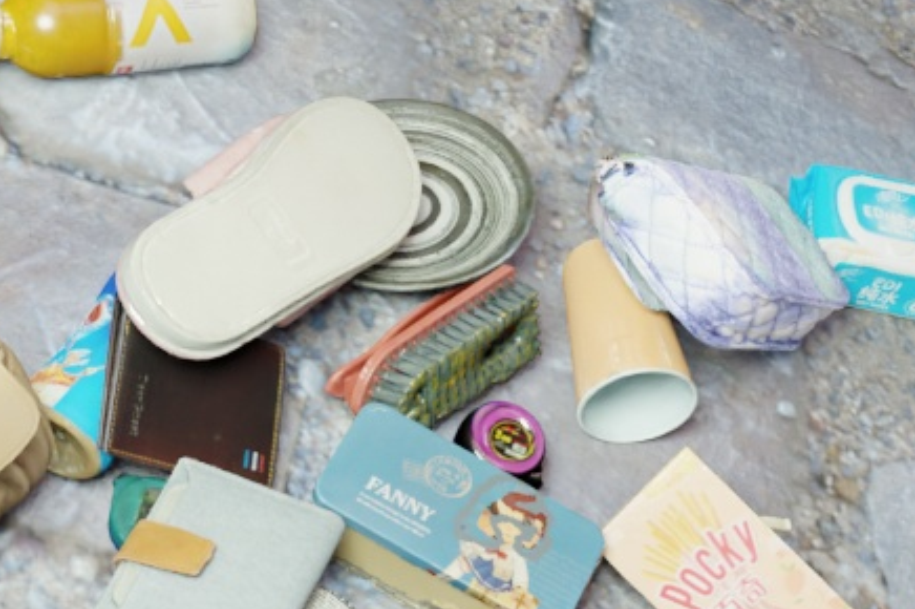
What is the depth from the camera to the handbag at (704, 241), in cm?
126.9
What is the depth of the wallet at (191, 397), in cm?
111.8
